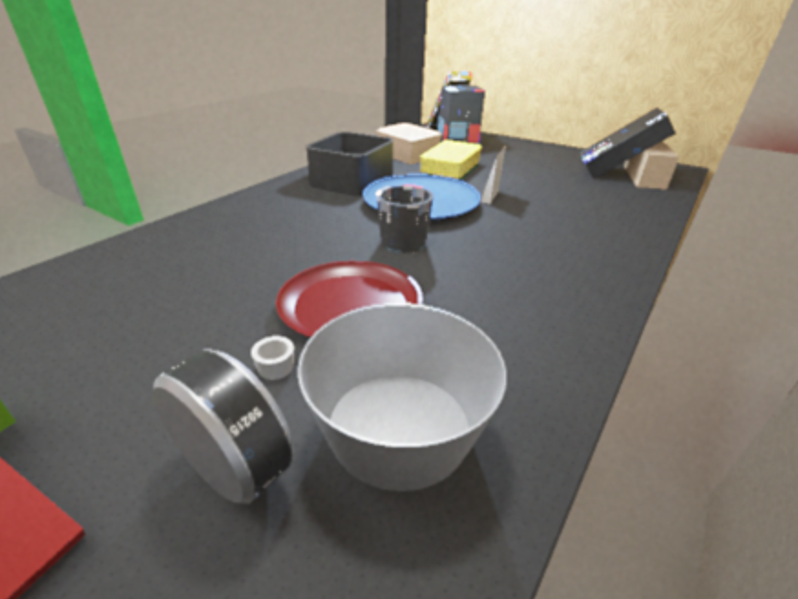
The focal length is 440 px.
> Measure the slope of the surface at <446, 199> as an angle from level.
Approximately 2 degrees.
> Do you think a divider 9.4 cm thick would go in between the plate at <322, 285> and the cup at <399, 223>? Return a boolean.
False
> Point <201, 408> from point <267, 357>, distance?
Approximately 14.6 cm.
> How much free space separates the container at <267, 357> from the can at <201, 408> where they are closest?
Approximately 4.9 cm.
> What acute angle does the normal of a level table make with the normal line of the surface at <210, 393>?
Approximately 18 degrees.
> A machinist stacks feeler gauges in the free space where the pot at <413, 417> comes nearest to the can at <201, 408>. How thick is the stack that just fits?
Approximately 1.5 cm.
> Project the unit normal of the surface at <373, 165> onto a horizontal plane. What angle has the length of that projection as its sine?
Approximately 90 degrees.
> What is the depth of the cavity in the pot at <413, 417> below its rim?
Approximately 5.7 cm.
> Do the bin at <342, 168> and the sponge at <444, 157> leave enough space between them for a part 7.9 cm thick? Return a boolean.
False
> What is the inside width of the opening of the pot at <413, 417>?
Approximately 12.1 cm.
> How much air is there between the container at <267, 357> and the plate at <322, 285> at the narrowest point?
Approximately 1.8 cm.
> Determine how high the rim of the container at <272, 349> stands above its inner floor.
Approximately 1.6 cm.
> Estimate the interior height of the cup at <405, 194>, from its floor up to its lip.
Approximately 5.2 cm.
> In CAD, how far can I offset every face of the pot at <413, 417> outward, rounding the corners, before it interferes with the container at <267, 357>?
Approximately 4.5 cm.
